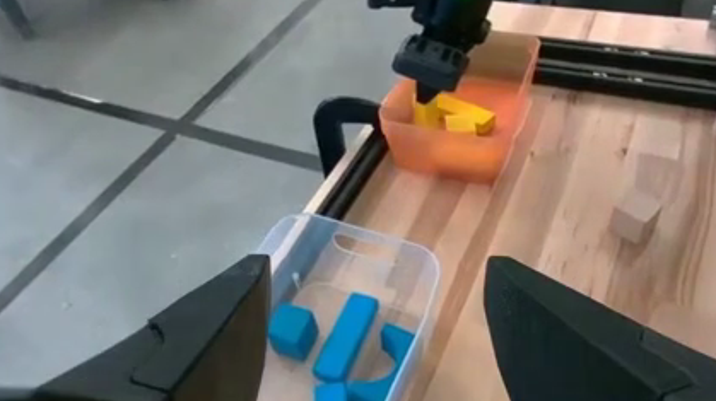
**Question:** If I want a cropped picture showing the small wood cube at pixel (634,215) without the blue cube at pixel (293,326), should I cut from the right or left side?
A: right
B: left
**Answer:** B

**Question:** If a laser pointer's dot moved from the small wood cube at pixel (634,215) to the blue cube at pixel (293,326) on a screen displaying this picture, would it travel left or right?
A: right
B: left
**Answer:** B

